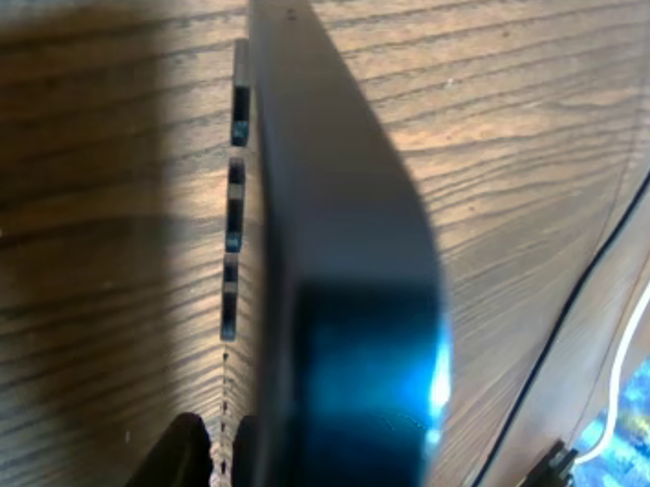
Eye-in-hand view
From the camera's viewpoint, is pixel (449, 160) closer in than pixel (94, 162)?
No.
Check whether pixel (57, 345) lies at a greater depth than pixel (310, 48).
Yes.
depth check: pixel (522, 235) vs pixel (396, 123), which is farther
Pixel (522, 235), I'd say.
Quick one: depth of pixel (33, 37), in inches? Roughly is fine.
Looks like 3 in.
